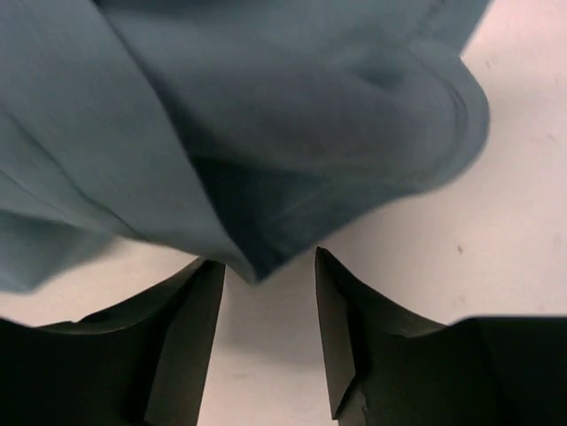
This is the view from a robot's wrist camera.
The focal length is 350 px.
[request] Which is at less depth: point (16,368) or point (115,289)?
[reply] Point (16,368).
[request] Give the depth of point (66,67) relative to the camera. Round it.
[reply] It's about 10 cm away.
[request] Find the distance between point (433,234) and the camera. Round it.
[reply] Approximately 15 cm.
[request] Check whether the distance from the camera to point (253,253) exceeds 8 cm. Write 1 for yes and 0 for no.
[reply] 1
[request] Distance from camera to point (267,333): does it exceed 10 cm? Write 1 for yes and 0 for no.
[reply] 1
